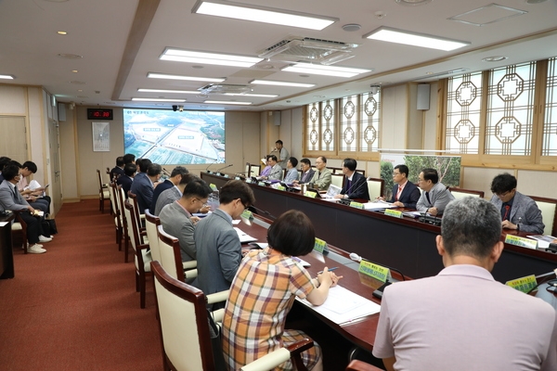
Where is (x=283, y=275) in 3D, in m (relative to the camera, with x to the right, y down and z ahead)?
(0.02, 0.34, 1.37)

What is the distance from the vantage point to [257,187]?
239 inches

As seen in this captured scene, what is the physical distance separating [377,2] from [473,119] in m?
3.66

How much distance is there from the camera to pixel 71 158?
949 cm

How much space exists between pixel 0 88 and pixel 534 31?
25.0 ft

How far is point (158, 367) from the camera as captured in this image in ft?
7.47

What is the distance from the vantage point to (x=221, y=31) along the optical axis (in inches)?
136

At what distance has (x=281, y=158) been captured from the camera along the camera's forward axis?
10.7 meters

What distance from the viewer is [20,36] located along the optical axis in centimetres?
348

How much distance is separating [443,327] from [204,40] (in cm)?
362

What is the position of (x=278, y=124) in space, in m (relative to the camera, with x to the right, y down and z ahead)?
(0.01, -1.86, 11.04)

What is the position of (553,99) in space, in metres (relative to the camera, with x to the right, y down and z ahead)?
(3.51, -1.10, 4.60)

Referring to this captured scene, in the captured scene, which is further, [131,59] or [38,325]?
[131,59]

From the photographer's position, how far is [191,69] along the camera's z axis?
5121mm

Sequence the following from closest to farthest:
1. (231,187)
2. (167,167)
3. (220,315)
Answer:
(220,315) < (231,187) < (167,167)

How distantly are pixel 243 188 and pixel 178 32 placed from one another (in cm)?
216

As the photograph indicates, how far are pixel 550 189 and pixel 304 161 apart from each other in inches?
141

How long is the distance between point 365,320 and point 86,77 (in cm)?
584

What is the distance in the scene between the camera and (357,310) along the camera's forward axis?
1495 millimetres

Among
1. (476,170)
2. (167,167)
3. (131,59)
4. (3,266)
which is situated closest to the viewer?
(3,266)

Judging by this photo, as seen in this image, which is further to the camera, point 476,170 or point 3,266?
point 476,170

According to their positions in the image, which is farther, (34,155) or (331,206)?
(34,155)

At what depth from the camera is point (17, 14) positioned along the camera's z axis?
9.56 ft
